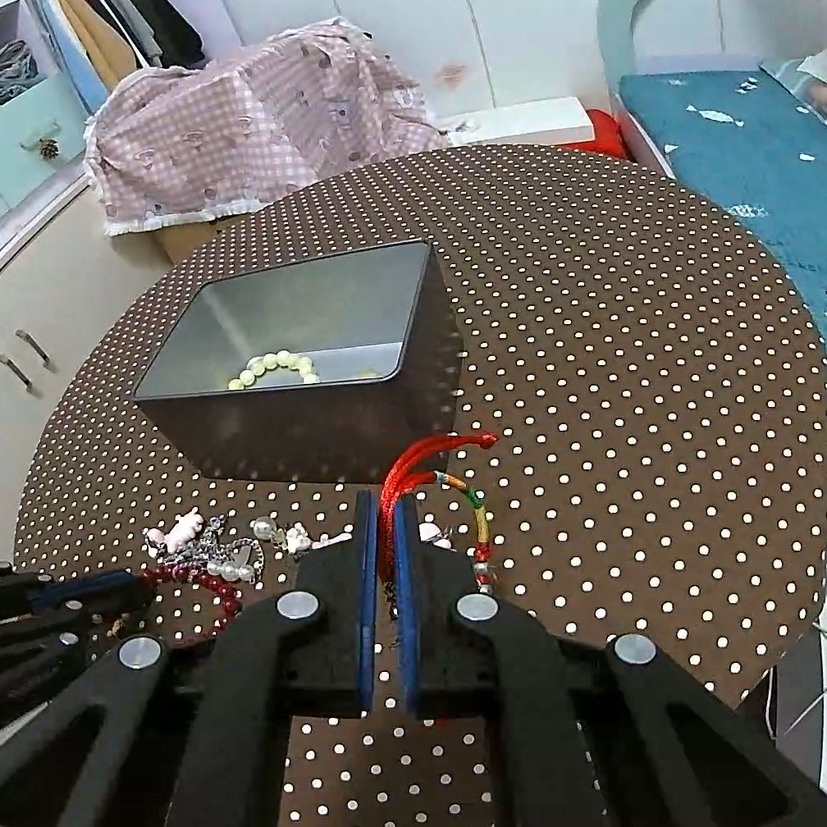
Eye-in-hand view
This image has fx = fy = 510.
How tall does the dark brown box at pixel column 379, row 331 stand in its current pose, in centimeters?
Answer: 6.8 centimetres
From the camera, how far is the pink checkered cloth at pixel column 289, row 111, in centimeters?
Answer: 97.0 centimetres
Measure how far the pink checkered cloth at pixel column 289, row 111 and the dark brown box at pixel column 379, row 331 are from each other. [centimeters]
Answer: 89.9 centimetres
